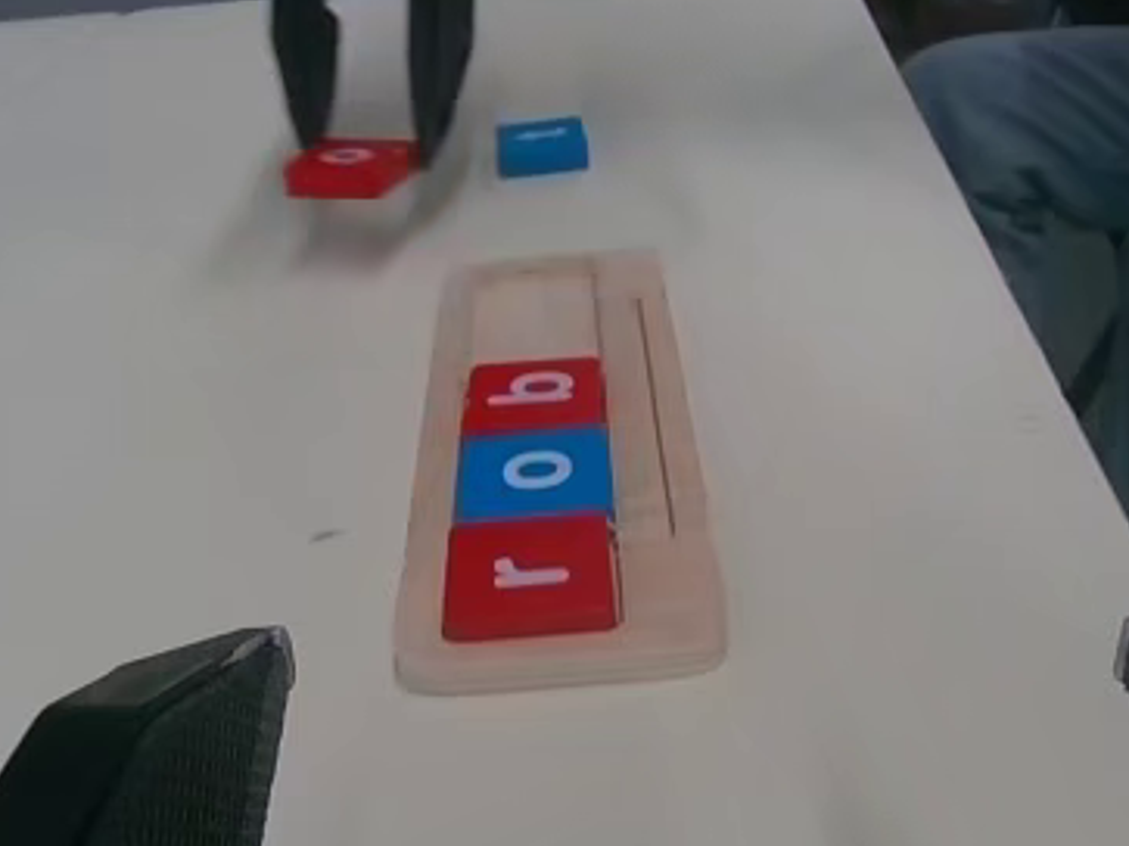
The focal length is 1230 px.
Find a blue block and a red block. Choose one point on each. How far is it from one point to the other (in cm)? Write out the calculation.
Blue block: at (514, 477), depth ≈ 26.3 cm
Red block: at (539, 576), depth ≈ 23.5 cm
Offset across the image ≈ 2.2 cm
Depth offset = 26.3 - 23.5 = 2.8 cm
Distance = √(offset across the image² + depth offset²) = √(2.2² + 2.8²) = 3.6 cm
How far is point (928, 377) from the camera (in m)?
0.298
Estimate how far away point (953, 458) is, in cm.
27.0
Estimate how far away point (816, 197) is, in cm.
39.1
